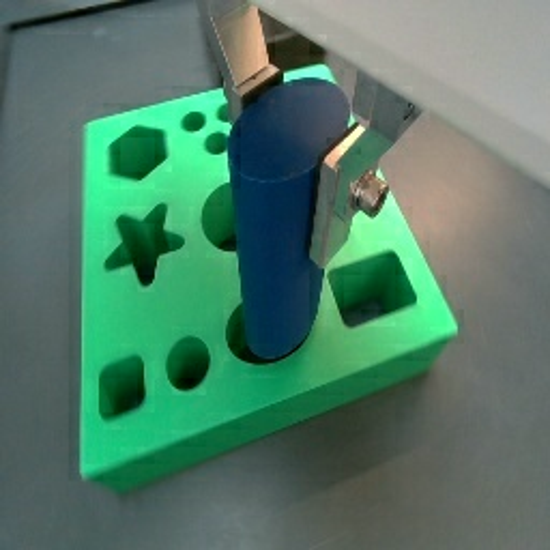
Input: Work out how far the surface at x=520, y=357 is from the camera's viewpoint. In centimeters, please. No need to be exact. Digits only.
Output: 25
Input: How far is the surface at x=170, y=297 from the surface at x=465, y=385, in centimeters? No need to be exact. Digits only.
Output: 22
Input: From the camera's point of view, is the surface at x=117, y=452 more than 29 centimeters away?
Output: no
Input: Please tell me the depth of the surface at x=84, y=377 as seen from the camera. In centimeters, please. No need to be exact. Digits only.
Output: 20
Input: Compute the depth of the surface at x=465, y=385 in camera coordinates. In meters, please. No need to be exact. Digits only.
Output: 0.25
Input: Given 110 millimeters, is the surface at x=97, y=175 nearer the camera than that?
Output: no
